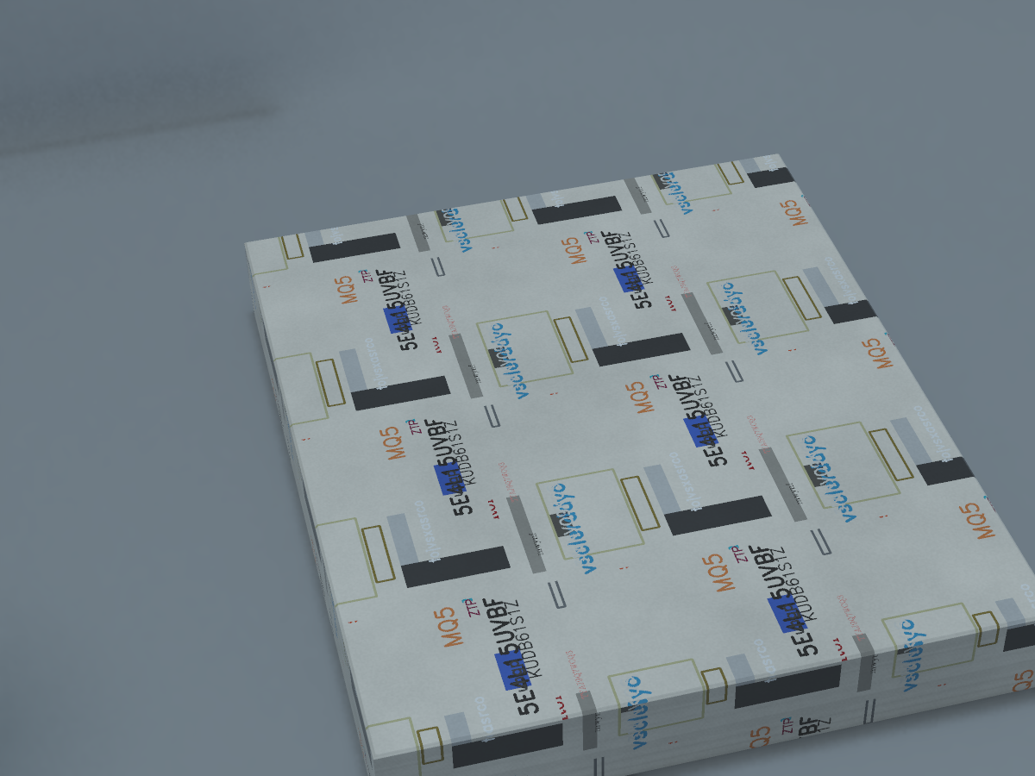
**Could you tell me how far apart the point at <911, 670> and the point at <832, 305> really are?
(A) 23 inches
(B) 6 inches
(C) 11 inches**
B

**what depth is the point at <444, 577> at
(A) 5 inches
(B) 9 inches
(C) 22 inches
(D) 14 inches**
C

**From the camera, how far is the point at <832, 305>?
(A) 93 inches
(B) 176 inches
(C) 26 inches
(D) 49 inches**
C

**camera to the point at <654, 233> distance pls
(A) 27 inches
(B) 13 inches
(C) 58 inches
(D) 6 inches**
A

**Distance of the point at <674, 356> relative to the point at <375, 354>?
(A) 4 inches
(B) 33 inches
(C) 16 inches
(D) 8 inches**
A

